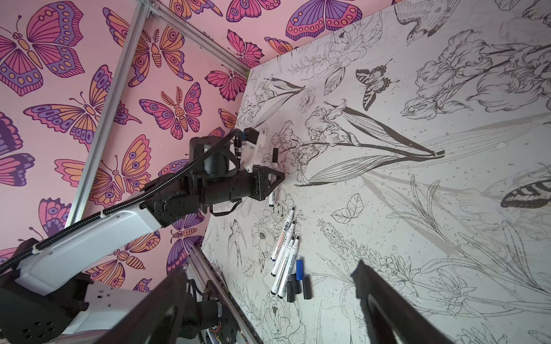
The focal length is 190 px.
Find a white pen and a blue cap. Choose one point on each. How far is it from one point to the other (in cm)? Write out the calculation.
White pen: at (291, 211), depth ≈ 44.1 cm
Blue cap: at (299, 261), depth ≈ 39.6 cm
Offset in the image plane ≈ 8.5 cm
Depth offset = 44.1 − 39.6 = 4.5 cm
Distance = √(offset in the image plane² + depth offset²) = √(8.5² + 4.5²) = 9.6 cm
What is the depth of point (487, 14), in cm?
27.0
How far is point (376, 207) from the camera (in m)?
0.318
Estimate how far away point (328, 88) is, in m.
0.455
